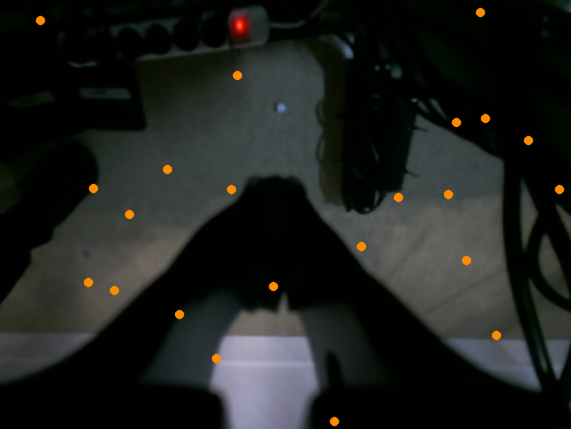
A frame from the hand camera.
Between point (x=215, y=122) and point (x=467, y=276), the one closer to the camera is point (x=215, y=122).
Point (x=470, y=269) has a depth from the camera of 87.4 centimeters.
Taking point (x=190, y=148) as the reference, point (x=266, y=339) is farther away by 29.1 centimeters.
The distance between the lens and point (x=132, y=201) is 76.0 centimeters.
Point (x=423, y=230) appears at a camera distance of 80.1 centimeters.
